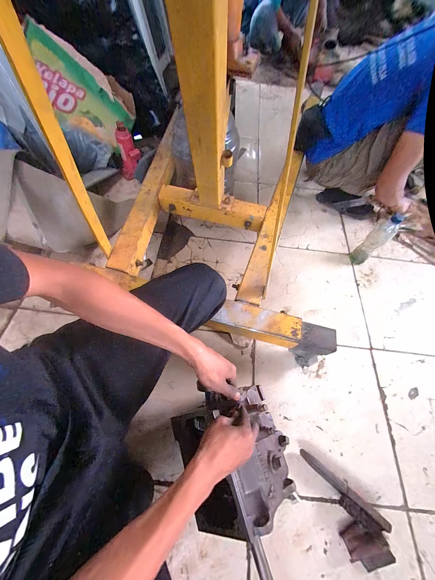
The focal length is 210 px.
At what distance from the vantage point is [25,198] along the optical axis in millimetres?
612

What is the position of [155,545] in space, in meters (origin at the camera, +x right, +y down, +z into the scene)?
(-0.072, 0.296, 0.238)

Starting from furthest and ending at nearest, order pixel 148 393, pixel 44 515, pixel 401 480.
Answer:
1. pixel 401 480
2. pixel 148 393
3. pixel 44 515

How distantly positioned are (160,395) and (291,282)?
60.0 centimetres

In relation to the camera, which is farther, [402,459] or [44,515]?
[402,459]

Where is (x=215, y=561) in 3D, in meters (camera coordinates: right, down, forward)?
(-0.004, 0.607, 0.460)

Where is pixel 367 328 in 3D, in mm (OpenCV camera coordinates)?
(539, 137, 737)

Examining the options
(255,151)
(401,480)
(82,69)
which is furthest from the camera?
(255,151)

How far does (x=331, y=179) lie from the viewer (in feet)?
2.84

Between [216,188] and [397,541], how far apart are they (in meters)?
1.03

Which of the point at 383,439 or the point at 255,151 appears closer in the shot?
the point at 383,439

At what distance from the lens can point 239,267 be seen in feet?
2.71

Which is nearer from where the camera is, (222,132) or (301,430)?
(222,132)

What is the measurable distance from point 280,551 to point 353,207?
120.5cm

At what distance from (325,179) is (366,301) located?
0.53 m

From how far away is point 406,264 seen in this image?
0.88m

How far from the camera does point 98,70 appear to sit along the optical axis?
80.8 cm

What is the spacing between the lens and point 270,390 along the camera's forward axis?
0.63 metres

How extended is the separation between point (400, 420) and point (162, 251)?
967mm

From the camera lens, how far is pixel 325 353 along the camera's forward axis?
22.33 inches

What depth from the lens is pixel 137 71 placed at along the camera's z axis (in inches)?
36.25

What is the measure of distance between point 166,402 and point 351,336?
646mm

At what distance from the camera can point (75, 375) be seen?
0.35 meters
